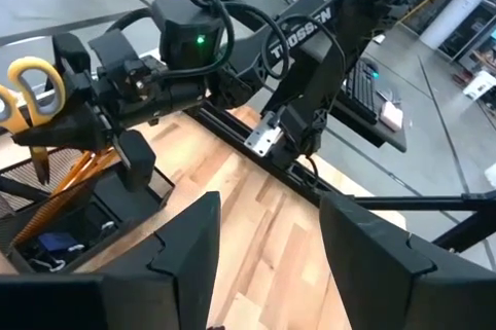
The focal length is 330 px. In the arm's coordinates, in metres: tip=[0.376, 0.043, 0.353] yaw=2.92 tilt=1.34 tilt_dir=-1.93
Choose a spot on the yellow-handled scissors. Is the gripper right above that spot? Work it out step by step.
Yellow-handled scissors: at (15, 119)
Going straight down, the gripper lands: below the picture
Offset right in the picture ≈ -0.148 m
Offset up in the picture ≈ 0.174 m
Picture right, in the arm's axes = (cos(yaw), sin(yaw)) = (cos(2.92), sin(2.92)) = (-0.976, 0.220)
Picture up, in the arm's axes = (-sin(yaw), cos(yaw)) = (-0.220, -0.976)
Move = offset right × picture right + offset up × picture up = -0.148 × (-0.976, 0.220) + 0.174 × (-0.220, -0.976) = (0.106, -0.202) m
Goal = tip + move = (0.376, 0.043) + (0.106, -0.202) = (0.482, -0.159) m
Distance to move = √(0.106² + (-0.202)²) = 0.228 m
Lined up (within 0.02 m)? 0.228 ≥ 0.02, so no
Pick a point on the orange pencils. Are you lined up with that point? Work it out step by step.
Orange pencils: at (74, 182)
Going straight down, the gripper lands: below the picture
Offset right in the picture ≈ -0.090 m
Offset up in the picture ≈ 0.206 m
Picture right, in the arm's axes = (cos(yaw), sin(yaw)) = (cos(2.92), sin(2.92)) = (-0.976, 0.220)
Picture up, in the arm's axes = (-sin(yaw), cos(yaw)) = (-0.220, -0.976)
Move = offset right × picture right + offset up × picture up = -0.090 × (-0.976, 0.220) + 0.206 × (-0.220, -0.976) = (0.043, -0.221) m
Goal = tip + move = (0.376, 0.043) + (0.043, -0.221) = (0.419, -0.178) m
Distance to move = √(0.043² + (-0.221)²) = 0.225 m
Lined up (within 0.02 m)? 0.225 ≥ 0.02, so no
